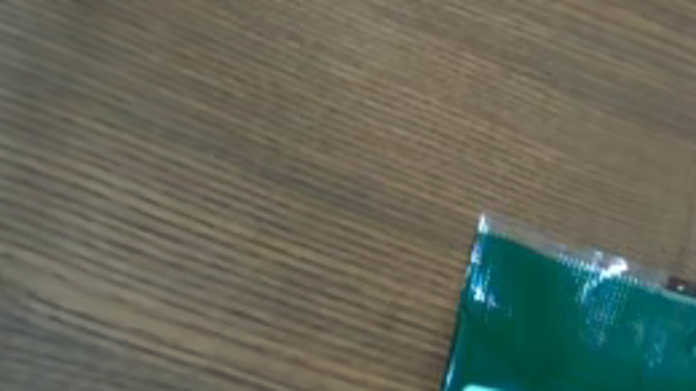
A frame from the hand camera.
- Checking: how far is the spot at pixel (x=354, y=143) from the spot at pixel (x=226, y=261) in mm? Leave out the unit.
= 44
- What's the distance from my viewpoint to the spot at pixel (x=269, y=79) in mm? Leave out the unit.
= 220
- Give the 3D distance separating the spot at pixel (x=584, y=156) and the spot at pixel (x=186, y=325). Answer in mm. Leave out the unit.
= 115
- The spot at pixel (x=186, y=325) and the spot at pixel (x=584, y=156): which one is nearer to the camera?
= spot at pixel (x=186, y=325)
- Is it more than 300 mm from the camera to the spot at pixel (x=651, y=373)?
= no
- In this picture, how far from the camera is the spot at pixel (x=354, y=143) in mm? Leave out the unit.
= 222
- The spot at pixel (x=226, y=261) is less than 100 mm from camera, true?
= no
